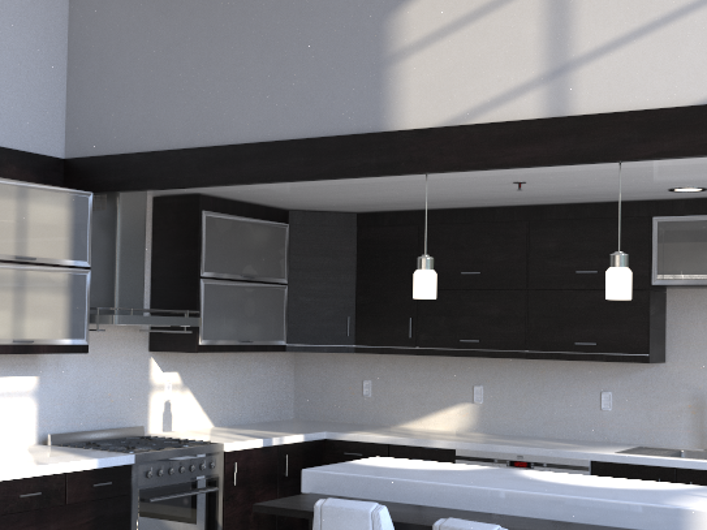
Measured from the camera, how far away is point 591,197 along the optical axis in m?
6.49

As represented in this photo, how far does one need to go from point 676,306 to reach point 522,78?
248cm

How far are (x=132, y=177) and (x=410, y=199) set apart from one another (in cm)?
173

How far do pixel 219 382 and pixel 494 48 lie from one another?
3250 mm

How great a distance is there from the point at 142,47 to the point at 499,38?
1.96 m

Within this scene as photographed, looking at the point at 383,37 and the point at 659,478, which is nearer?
the point at 383,37

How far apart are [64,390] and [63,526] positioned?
1.10 m

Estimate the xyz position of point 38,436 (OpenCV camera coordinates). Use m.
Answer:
(-1.64, 0.90, 5.93)

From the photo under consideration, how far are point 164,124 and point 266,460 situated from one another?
204cm

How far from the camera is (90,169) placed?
19.6ft

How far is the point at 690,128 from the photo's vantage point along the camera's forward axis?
14.6ft

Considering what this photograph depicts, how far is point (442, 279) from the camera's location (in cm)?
716

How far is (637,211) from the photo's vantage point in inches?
259

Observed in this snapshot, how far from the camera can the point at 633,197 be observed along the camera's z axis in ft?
21.2

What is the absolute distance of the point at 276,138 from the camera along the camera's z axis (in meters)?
5.42

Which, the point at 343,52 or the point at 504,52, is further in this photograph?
the point at 343,52

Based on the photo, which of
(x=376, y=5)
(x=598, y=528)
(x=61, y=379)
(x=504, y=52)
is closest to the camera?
(x=598, y=528)

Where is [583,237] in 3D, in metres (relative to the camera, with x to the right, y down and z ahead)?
(1.32, -0.16, 6.73)

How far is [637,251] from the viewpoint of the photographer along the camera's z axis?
21.5 feet

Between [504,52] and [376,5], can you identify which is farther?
[376,5]

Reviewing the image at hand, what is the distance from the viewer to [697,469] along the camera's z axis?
6.01m

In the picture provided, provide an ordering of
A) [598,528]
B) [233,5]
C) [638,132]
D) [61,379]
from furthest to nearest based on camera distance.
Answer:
[61,379]
[233,5]
[638,132]
[598,528]

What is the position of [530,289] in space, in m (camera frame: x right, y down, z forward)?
(1.04, 0.15, 6.89)
